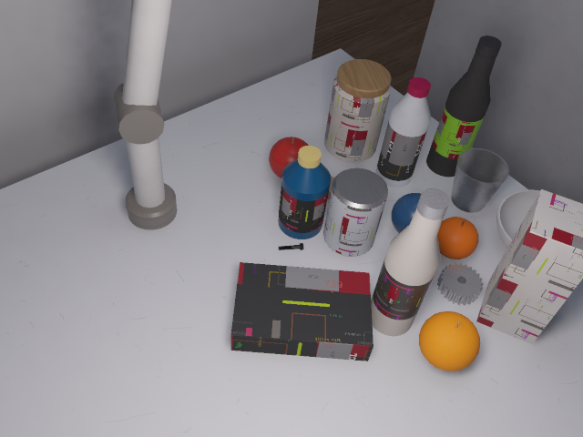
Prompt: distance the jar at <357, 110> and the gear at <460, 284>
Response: Approx. 29.1 cm

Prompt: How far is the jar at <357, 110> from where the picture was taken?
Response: Approx. 90.6 cm

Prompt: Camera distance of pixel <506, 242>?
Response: Approx. 85.9 cm

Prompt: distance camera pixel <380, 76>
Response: Approx. 90.8 cm

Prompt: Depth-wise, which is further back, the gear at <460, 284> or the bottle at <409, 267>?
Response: The gear

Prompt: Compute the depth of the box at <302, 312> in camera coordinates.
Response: Approx. 75.7 cm

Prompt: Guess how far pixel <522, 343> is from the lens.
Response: Approx. 79.8 cm

